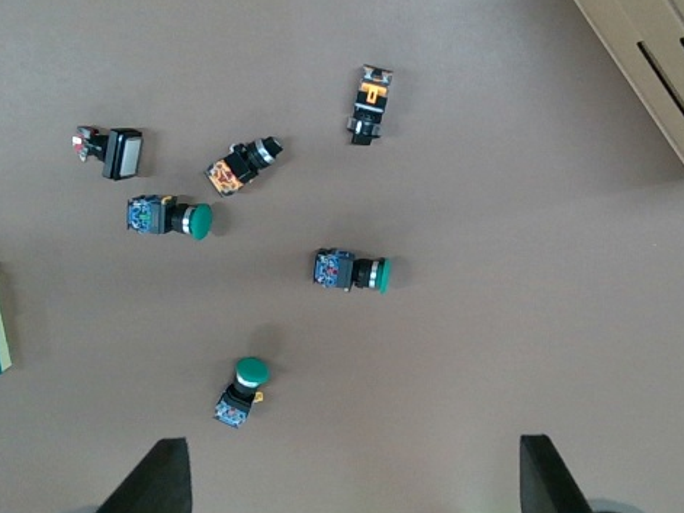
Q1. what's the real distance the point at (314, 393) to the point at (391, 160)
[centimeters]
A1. 28.8 cm.

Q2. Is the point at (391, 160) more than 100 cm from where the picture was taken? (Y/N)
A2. N.

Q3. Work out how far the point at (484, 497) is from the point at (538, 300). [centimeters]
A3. 26.9 cm.

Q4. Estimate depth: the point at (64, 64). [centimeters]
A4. 58.3 cm.

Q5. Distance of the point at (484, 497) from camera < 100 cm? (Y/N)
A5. Y.

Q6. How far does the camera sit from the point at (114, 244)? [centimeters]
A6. 63.8 cm.

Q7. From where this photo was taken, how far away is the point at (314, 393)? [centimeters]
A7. 67.2 cm.

